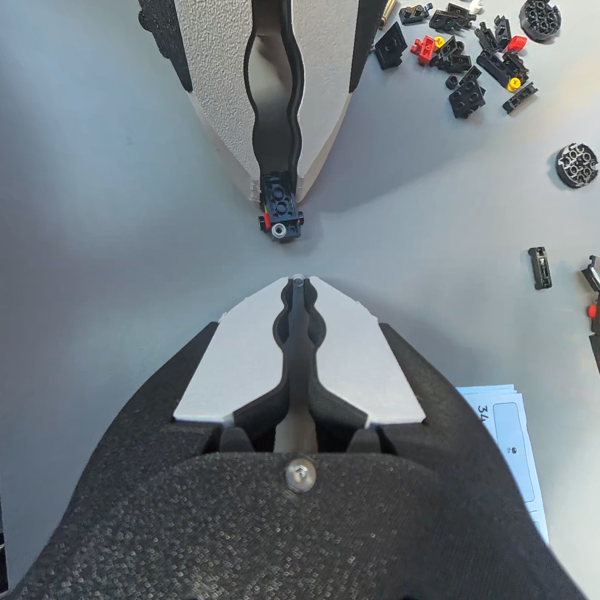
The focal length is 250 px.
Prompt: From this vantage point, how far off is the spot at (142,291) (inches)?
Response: 5.4 inches

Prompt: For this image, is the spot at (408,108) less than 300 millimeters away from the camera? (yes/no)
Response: yes

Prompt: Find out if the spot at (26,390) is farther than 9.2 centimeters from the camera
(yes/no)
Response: yes

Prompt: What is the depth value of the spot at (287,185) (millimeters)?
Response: 140 millimeters

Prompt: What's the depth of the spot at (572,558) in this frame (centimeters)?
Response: 16.1 centimeters

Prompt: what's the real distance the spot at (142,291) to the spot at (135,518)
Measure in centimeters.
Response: 11.9 centimeters

